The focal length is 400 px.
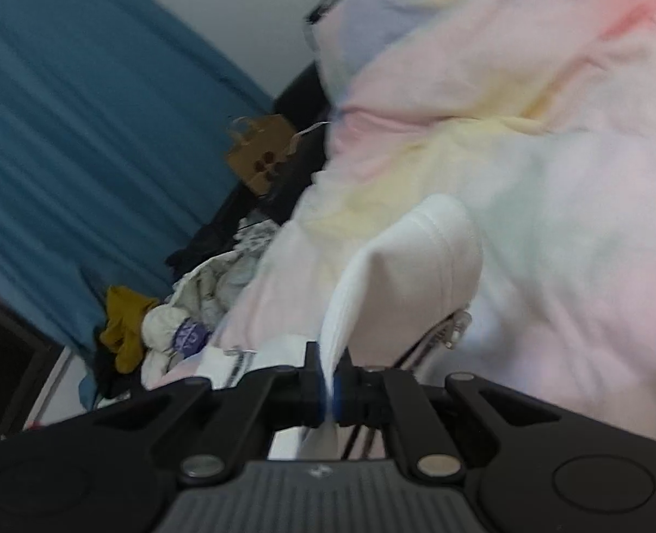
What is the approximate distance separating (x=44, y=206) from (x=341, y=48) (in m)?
1.244

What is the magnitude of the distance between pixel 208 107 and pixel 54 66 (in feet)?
2.493

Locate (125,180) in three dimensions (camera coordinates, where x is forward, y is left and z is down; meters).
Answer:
(1.458, 0.815, -0.346)

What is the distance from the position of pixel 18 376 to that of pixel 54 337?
464 mm

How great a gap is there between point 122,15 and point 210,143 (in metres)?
0.834

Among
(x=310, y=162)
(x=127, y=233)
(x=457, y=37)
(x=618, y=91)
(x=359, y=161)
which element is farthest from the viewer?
(x=127, y=233)

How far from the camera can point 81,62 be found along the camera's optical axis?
4.481ft

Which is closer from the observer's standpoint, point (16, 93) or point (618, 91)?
point (618, 91)

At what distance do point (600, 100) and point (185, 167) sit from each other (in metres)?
1.590

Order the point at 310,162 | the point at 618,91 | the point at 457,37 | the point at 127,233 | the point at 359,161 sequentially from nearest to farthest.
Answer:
the point at 618,91 < the point at 457,37 < the point at 359,161 < the point at 310,162 < the point at 127,233

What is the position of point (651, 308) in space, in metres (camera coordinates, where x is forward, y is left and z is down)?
(0.175, -0.185, 0.025)

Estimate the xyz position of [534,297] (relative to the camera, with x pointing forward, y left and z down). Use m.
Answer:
(0.255, -0.143, 0.022)

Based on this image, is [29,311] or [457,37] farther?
[29,311]

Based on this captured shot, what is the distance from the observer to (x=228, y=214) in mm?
1614

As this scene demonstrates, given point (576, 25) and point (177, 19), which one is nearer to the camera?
point (576, 25)

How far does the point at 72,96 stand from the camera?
4.402ft

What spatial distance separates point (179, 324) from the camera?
1.034 m

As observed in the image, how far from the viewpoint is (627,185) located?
0.223 m

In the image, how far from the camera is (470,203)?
1.154 feet

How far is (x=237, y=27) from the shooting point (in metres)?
1.580

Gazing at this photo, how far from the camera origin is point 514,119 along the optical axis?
0.376 meters

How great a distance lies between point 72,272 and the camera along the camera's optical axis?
4.209ft

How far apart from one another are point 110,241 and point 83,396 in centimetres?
60.6
